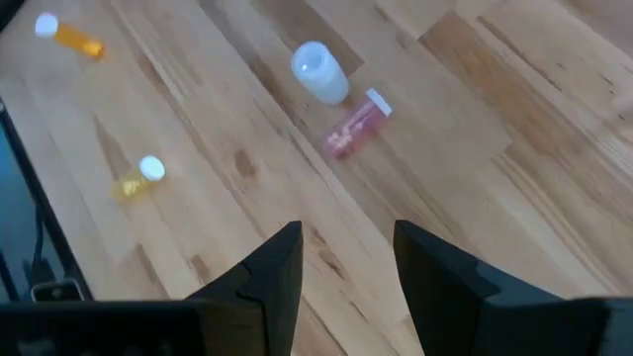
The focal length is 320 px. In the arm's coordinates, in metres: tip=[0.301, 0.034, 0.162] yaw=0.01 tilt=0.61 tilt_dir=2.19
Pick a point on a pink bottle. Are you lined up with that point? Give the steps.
Pink bottle: pixel (357, 127)
Going straight down, the gripper lands at: (411, 226)
Gap right in the picture: about -0.045 m
Gap up in the picture: about 0.088 m
Picture right, in the arm's axes = (cos(yaw), sin(yaw)) = (cos(0.01), sin(0.01)) = (1.000, 0.010)
Picture up, in the arm's axes = (-sin(yaw), cos(yaw)) = (-0.010, 1.000)
Move = gap right * picture right + gap up * picture up = -0.045 * (1.000, 0.010) + 0.088 * (-0.010, 1.000) = (-0.046, 0.088) m
Goal = tip + move = (0.301, 0.034) + (-0.046, 0.088) = (0.255, 0.122) m
Distance to move = sqrt((-0.046)^2 + 0.088^2) = 0.099 m
Lined up (within 0.02 m)? 0.099 >= 0.02, so no
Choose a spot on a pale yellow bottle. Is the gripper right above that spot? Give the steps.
Pale yellow bottle: pixel (145, 174)
Going straight down, the gripper lands at: (411, 226)
Gap right in the picture: about -0.275 m
Gap up in the picture: about 0.052 m
Picture right, in the arm's axes = (cos(yaw), sin(yaw)) = (cos(0.01), sin(0.01)) = (1.000, 0.010)
Picture up, in the arm's axes = (-sin(yaw), cos(yaw)) = (-0.010, 1.000)
Move = gap right * picture right + gap up * picture up = -0.275 * (1.000, 0.010) + 0.052 * (-0.010, 1.000) = (-0.276, 0.049) m
Goal = tip + move = (0.301, 0.034) + (-0.276, 0.049) = (0.025, 0.083) m
Distance to move = sqrt((-0.276)^2 + 0.049^2) = 0.280 m
Lined up (within 0.02 m)? 0.280 >= 0.02, so no
